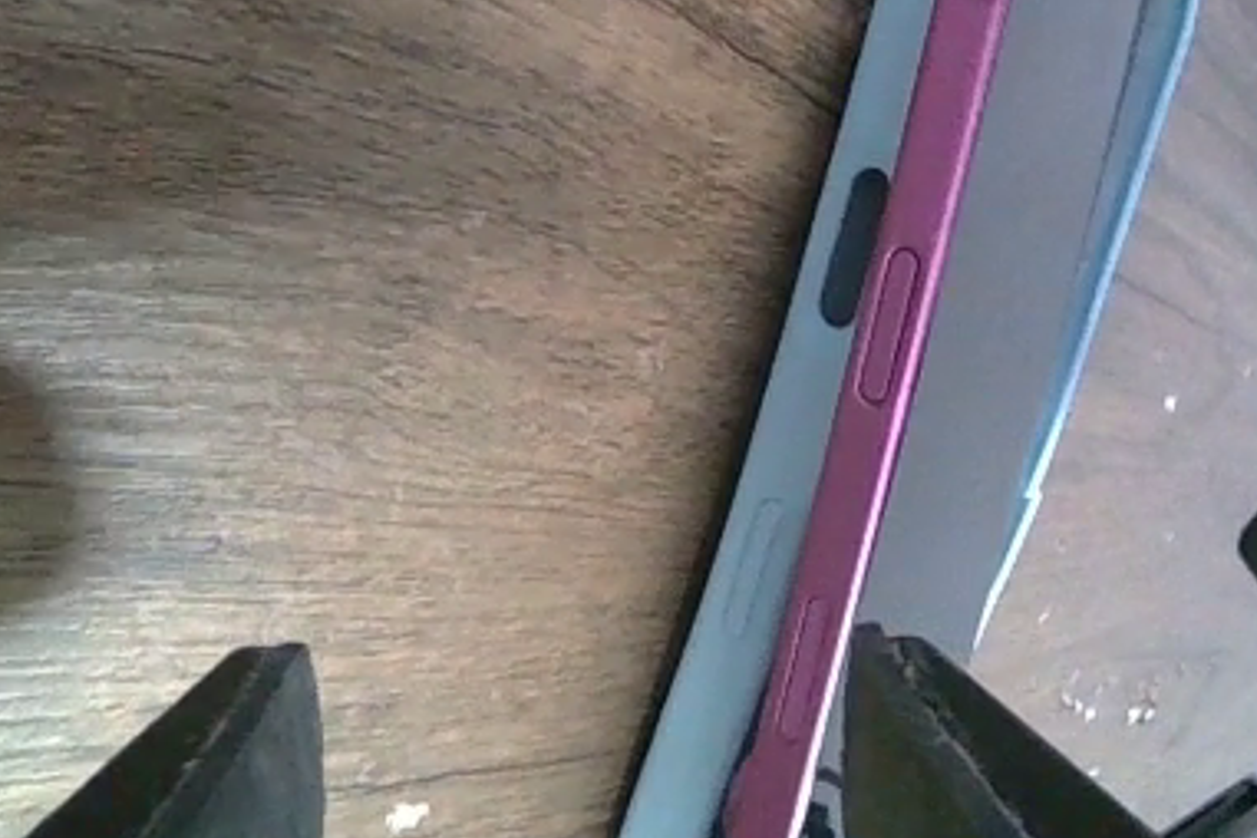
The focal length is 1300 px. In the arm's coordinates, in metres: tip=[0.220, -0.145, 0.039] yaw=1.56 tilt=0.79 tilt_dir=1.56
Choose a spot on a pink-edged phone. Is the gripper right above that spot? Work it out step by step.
Pink-edged phone: at (770, 793)
Spot straight below the gripper: (319, 524)
Offset right in the image ≈ 0.042 m
Offset up in the image ≈ -0.050 m
Image right, in the arm's axes = (cos(yaw), sin(yaw)) = (cos(1.56), sin(1.56)) = (0.011, 1.000)
Image up, in the arm's axes = (-sin(yaw), cos(yaw)) = (-1.000, 0.011)
Move = offset right × image right + offset up × image up = 0.042 × (0.011, 1.000) + (-0.050) × (-1.000, 0.011) = (0.050, 0.041) m
Goal = tip + move = (0.220, -0.145) + (0.050, 0.041) = (0.270, -0.104) m
Length of the move = √(0.050² + 0.041²) = 0.065 m
Lined up (within 0.02 m)? 0.065 ≥ 0.02, so no
